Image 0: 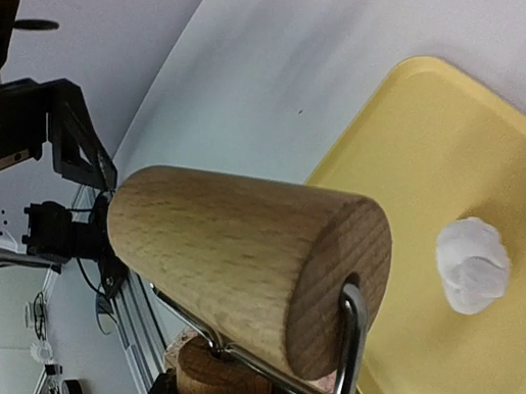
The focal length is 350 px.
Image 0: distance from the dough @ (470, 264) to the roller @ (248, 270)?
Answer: 18.3 cm
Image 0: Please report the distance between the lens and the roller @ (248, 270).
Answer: 5.3 cm
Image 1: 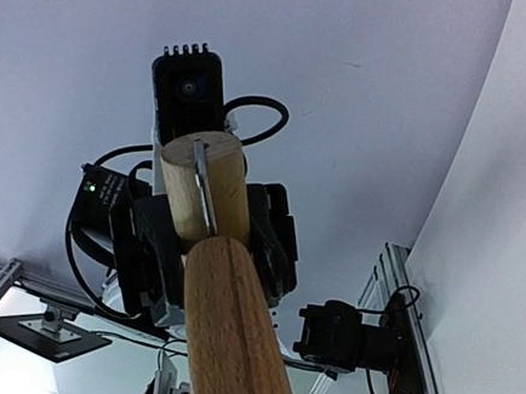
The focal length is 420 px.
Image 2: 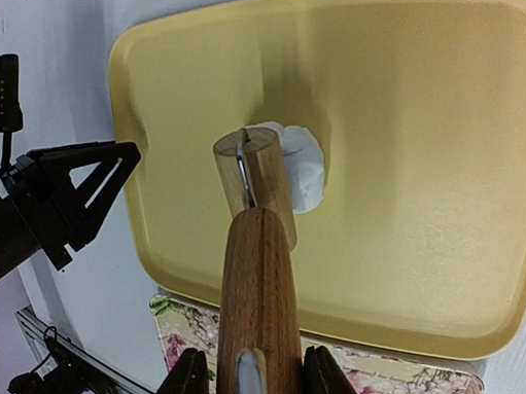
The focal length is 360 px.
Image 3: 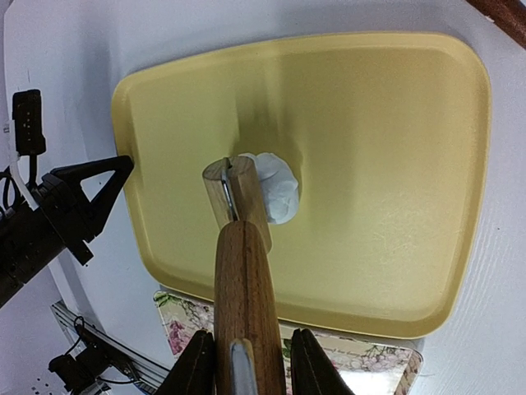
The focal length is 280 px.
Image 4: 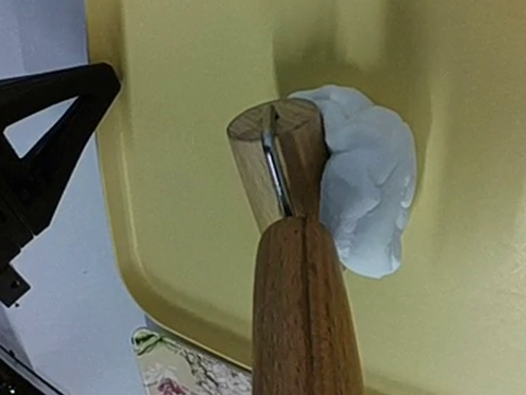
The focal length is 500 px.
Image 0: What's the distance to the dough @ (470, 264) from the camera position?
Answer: 18.3 cm
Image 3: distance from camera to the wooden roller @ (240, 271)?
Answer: 10.6 cm
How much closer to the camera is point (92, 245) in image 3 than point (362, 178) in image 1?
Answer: 26.3 cm
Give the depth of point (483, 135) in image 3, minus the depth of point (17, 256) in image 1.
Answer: -66.1 cm
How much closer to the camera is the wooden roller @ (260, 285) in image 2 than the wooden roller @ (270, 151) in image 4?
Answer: 3.9 cm
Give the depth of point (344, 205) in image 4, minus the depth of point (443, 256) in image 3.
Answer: -2.9 cm
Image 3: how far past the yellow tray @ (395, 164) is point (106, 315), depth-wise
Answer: 27.7 cm
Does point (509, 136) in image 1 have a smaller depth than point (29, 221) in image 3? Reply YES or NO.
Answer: NO
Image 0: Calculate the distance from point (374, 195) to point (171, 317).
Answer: 30.3 cm
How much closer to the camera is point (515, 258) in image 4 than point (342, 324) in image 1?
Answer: 35.5 cm
